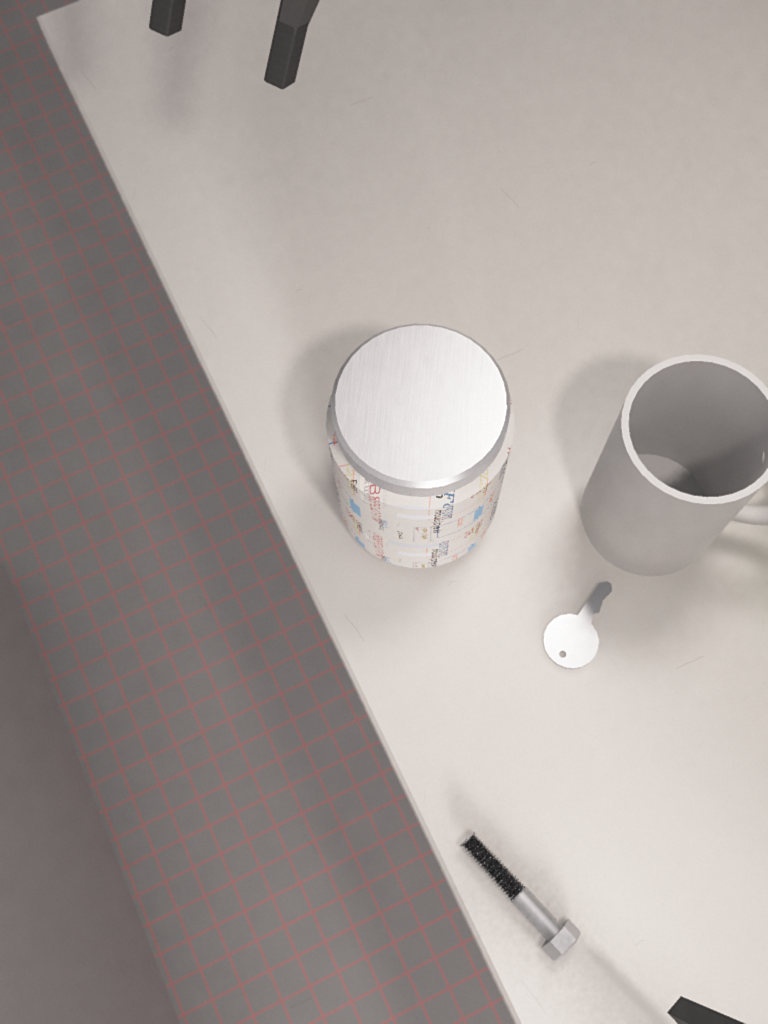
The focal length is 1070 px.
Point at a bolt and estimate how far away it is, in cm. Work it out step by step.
Position in the image: (525, 901)
Edge pixels: (468, 836), (569, 948)
Apparent span = sqrt((569 - 468)^2 + (948 - 836)^2) = 151 px
Physical span ≈ 6.5 cm
Depth = focal length * physical span / apparent span = 1070 * 6.5 / 151 = 46.1 cm
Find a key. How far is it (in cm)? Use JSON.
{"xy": [576, 633], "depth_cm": 53.5}
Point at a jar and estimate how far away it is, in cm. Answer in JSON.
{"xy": [419, 443], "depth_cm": 44.7}
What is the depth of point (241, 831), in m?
1.301
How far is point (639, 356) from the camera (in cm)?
58.7
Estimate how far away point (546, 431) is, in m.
0.574
